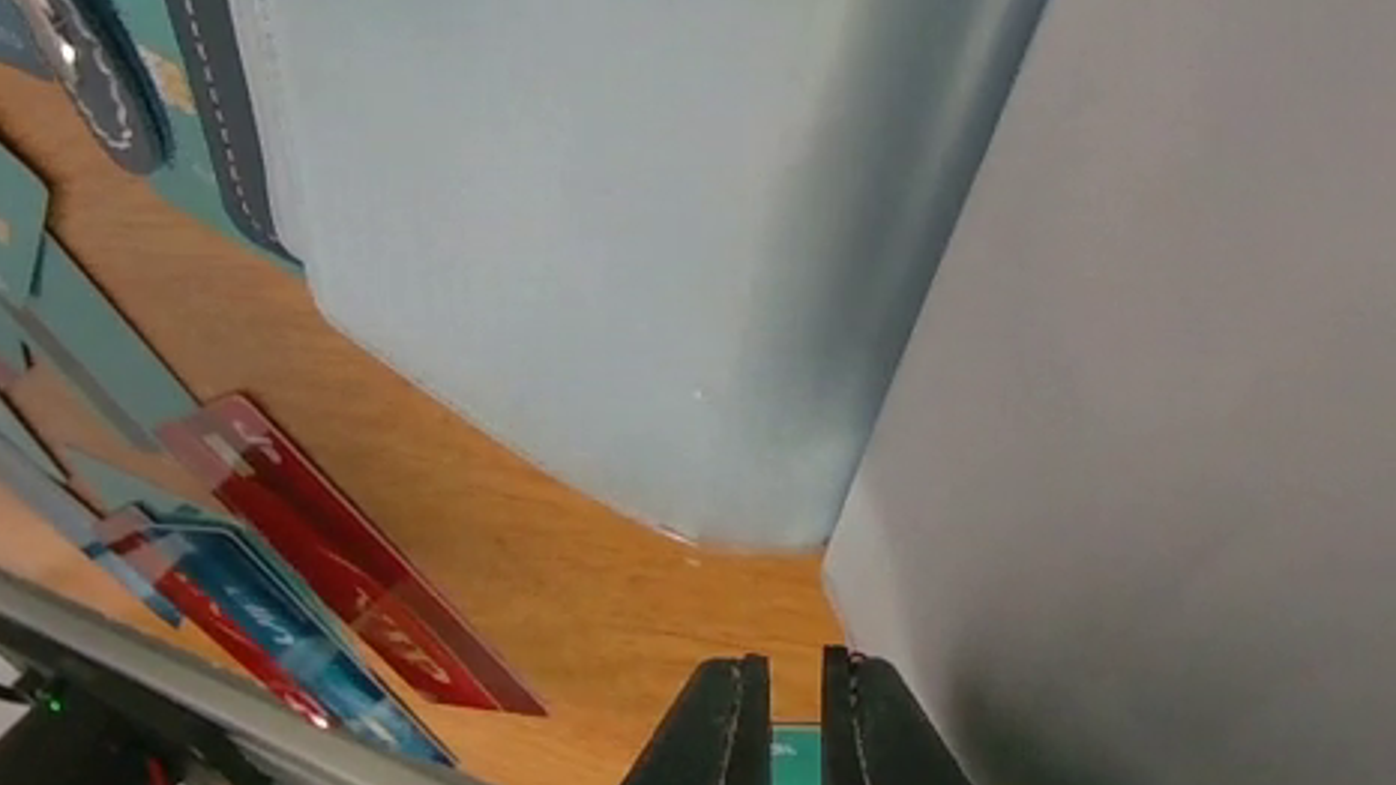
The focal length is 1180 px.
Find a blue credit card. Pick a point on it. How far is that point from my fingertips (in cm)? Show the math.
Where the fingertips would meet: at (796, 717), depth ≈ 9.5 cm
Blue credit card: at (274, 615), depth ≈ 28.2 cm
Forward = object depth − fingertip depth = 28.2 − 9.5 = 18.7 cm
Right of the fingertips ≈ -12.5 cm
Down from the fingertips ≈ 4.2 cm
Straight-line distance = √(forward² + right² + down²) = √(18.7² + (-12.5)² + 4.2²) = 22.9 cm
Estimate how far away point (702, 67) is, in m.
0.080
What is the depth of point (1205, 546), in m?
0.080
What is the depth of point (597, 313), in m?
0.104
